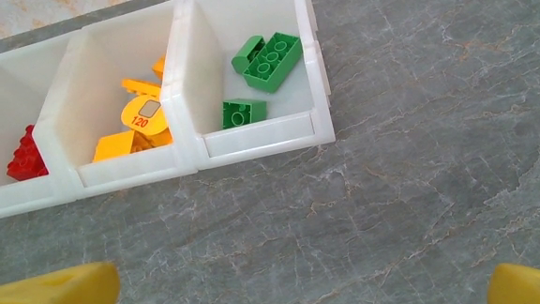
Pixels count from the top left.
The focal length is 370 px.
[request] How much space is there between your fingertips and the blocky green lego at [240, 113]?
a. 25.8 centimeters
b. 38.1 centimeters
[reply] a. 25.8 centimeters
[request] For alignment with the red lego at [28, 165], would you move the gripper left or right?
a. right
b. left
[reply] b. left
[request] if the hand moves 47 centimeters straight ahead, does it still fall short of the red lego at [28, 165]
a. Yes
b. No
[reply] b. No
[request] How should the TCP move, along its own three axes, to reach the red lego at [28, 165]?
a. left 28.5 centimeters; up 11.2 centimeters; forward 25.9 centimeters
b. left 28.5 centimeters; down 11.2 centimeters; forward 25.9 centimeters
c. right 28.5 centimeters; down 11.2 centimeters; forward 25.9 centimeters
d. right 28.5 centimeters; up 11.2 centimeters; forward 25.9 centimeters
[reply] b. left 28.5 centimeters; down 11.2 centimeters; forward 25.9 centimeters
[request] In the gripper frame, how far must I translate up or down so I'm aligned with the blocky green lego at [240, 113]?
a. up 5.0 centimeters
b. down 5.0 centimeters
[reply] b. down 5.0 centimeters
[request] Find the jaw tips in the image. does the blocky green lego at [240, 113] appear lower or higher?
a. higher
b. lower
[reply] a. higher
